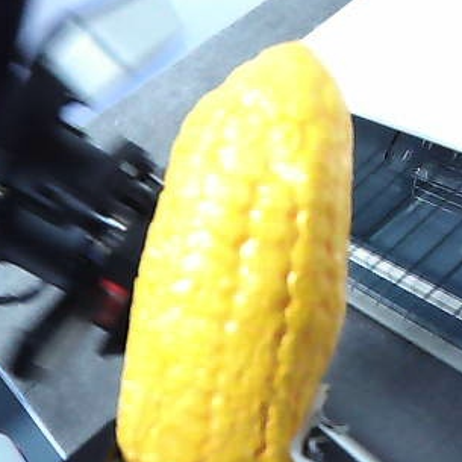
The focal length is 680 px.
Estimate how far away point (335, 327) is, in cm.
11.1
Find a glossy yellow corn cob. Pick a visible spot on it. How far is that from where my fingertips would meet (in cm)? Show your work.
Where the fingertips would meet: at (211, 437), depth ~ 13.4 cm
Glossy yellow corn cob: at (238, 303), depth ~ 10.5 cm
Ahead = object depth - fingertip depth = 10.5 - 13.4 = -2.9 cm
Right of the fingertips ~ 0.4 cm
Down from the fingertips ~ -2.6 cm
Total distance = sqrt(ahead**2 + right**2 + down**2) = sqrt((-2.9)**2 + 0.4**2 + (-2.6)**2) = 3.9 cm
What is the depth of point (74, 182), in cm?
28.1
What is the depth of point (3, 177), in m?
0.28
